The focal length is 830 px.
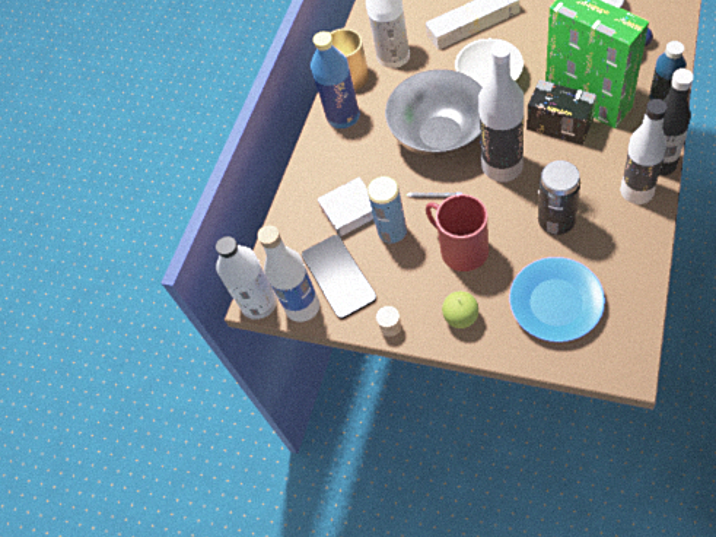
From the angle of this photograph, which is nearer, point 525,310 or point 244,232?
point 525,310

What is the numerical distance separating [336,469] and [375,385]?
0.754 feet

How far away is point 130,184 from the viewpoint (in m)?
2.601

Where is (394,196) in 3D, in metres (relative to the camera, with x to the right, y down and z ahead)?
(0.060, -0.117, 1.345)

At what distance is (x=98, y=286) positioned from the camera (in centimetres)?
243.6

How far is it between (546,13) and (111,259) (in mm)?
1441

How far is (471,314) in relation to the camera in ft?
4.320

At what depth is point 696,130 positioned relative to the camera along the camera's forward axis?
2381 mm

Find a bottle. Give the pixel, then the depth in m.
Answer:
(387, 22), 1.553 m

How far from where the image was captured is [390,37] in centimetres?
158.6

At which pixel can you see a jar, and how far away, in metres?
(559, 197), 1.309 metres

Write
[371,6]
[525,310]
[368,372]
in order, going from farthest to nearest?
[368,372] → [371,6] → [525,310]

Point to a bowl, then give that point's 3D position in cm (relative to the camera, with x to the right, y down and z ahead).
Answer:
(435, 113), at (14.9, -29.9, 157.9)

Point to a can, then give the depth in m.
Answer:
(387, 209), 1.360 m

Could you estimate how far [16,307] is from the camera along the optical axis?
2.444m

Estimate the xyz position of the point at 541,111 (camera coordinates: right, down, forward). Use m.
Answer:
(0.333, -0.285, 1.468)

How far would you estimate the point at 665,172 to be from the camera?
1.429m

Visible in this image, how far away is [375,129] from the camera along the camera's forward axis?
62.55 inches

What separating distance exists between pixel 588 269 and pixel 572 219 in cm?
9.2

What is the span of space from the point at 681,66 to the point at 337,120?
0.646 m
